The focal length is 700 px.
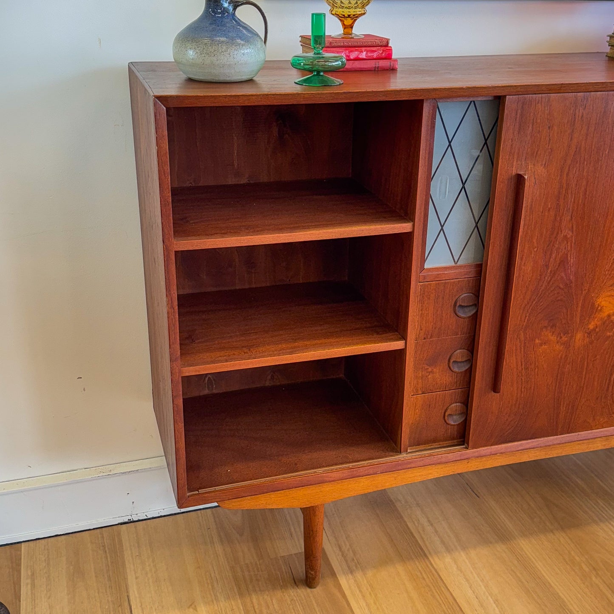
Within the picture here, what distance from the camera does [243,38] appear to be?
1012 mm

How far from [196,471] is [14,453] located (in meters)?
0.46

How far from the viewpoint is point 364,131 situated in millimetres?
1290

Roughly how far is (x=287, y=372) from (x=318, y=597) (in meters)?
0.45

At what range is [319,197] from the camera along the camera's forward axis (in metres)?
1.23

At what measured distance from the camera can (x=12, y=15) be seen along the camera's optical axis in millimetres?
1172

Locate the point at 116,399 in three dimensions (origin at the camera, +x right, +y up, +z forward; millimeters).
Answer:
(-399, -194, 1466)

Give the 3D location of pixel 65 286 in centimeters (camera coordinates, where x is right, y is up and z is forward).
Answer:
(-47, 4, 135)

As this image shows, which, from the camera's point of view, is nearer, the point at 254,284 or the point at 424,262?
the point at 424,262

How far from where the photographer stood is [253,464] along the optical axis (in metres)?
1.23

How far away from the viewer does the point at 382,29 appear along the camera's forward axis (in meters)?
1.35

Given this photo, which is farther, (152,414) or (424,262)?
(152,414)

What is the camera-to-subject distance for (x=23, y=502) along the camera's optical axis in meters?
1.46

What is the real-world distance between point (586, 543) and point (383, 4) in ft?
3.82

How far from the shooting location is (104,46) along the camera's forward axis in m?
1.23

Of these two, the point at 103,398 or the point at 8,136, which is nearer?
the point at 8,136

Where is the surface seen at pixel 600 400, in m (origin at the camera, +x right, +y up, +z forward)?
(0.55, -0.17, 1.31)

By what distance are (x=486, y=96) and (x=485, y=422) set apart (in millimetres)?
567

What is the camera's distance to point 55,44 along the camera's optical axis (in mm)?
1204

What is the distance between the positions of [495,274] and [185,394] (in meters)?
0.68

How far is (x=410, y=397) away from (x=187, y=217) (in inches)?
19.3
